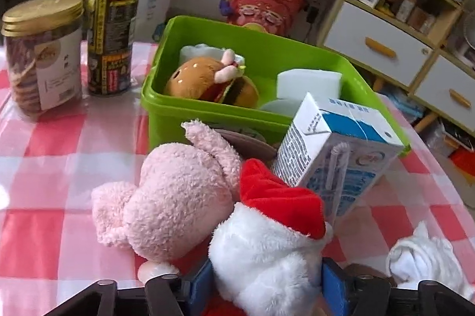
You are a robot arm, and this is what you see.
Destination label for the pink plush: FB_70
What gripper opening do I need for the Santa-hat plush at x=271, y=245?
=> roughly 2.0 in
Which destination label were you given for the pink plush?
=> The destination label for the pink plush is FB_70.
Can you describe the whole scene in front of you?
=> A table with a red and white checked cloth holds soft toys, a small carton, a jar and a dark can. A green container with more items inside sits behind the toys. White drawers with wooden handles are in the background.
ok so the pink-checked tablecloth at x=33, y=166 and the Santa-hat plush at x=271, y=245, which one is further away from the camera in this shot
=> My answer is the pink-checked tablecloth.
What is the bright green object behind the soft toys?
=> A plastic bin
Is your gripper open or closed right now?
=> My gripper's fingers are apart, with a white plush toy between them.
